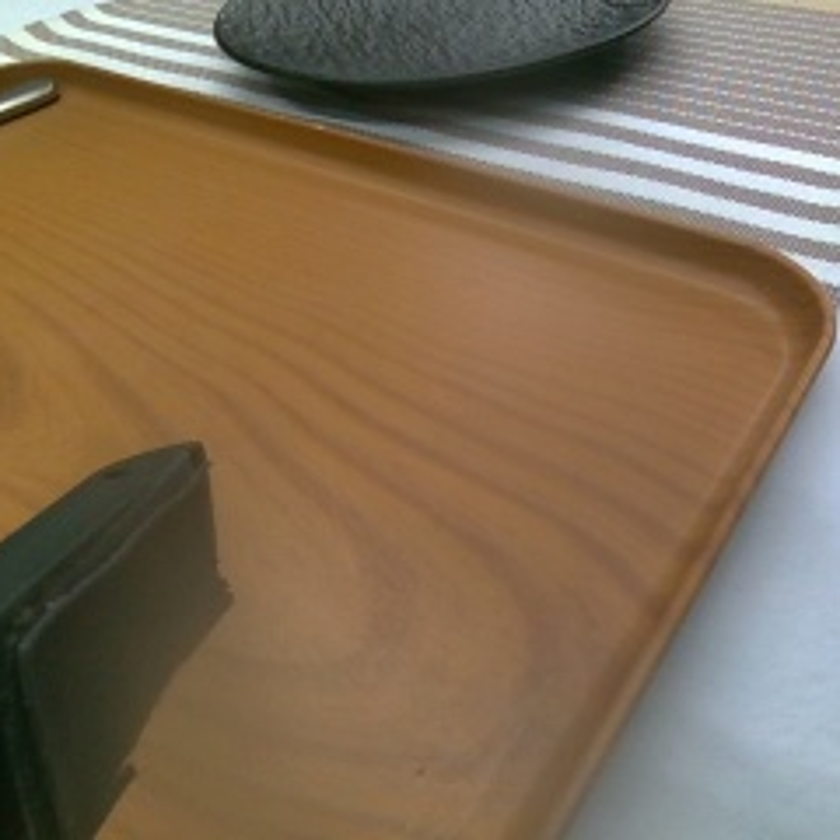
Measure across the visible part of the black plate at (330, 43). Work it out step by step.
True size ~ 16.7 cm
Edge pixels: (218, 43), (607, 43)
Size in pixels = 607 - 218 = 389 px
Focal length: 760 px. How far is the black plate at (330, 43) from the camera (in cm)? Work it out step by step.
Distance from the camera = focal length * true size / size in pixels = 760 * 16.7 / 389 = 32.6 cm
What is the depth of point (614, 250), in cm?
22.5
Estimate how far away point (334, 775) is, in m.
0.128
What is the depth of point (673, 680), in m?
0.139
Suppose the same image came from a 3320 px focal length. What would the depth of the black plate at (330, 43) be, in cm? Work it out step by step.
Distance from the camera = focal length * true size / size in pixels = 3320 * 16.7 / 389 = 142.5 cm
